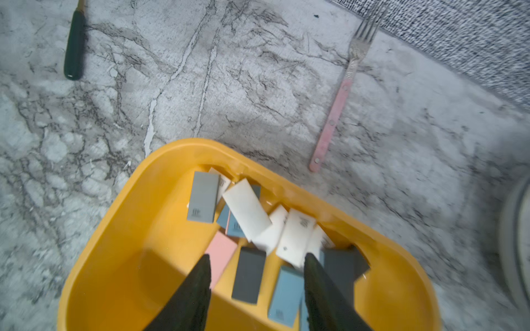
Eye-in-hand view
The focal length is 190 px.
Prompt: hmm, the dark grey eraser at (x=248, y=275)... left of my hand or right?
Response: left

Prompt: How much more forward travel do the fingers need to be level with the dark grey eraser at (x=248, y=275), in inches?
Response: 1.8

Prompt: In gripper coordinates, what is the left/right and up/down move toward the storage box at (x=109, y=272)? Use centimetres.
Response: left by 12.1, down by 5.4

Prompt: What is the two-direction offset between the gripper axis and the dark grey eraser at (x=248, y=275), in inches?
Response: left by 0.4, down by 3.0

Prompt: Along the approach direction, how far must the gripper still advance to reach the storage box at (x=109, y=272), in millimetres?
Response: 33

